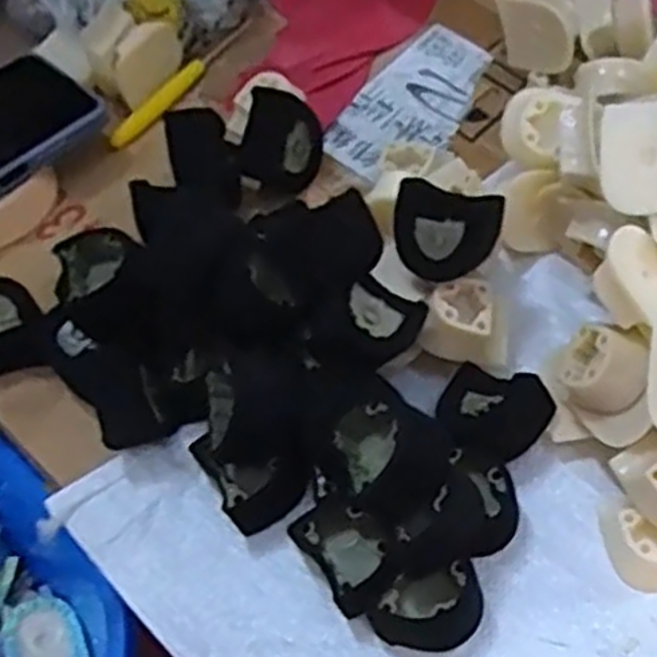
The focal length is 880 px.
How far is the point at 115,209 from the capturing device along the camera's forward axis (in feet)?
1.89

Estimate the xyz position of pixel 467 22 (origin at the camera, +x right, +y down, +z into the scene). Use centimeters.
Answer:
(9.7, -19.9, 62.0)

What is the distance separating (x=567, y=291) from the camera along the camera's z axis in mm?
473

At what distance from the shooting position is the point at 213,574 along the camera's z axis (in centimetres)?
41.6

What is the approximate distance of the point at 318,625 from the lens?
388 mm

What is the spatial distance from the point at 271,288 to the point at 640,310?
6.60 inches

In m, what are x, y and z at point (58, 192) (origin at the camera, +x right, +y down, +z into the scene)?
(-0.153, -0.074, 0.567)

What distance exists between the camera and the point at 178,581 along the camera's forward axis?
1.363 feet

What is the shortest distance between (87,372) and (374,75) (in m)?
0.27

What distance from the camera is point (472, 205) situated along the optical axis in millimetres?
421

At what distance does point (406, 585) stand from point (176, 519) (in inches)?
4.91

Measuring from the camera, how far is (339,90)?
58.7 centimetres

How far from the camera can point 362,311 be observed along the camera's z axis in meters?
0.41

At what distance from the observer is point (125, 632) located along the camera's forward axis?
469mm

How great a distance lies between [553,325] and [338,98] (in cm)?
21.6

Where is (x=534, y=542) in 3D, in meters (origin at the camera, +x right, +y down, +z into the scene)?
(0.098, 0.102, 0.397)
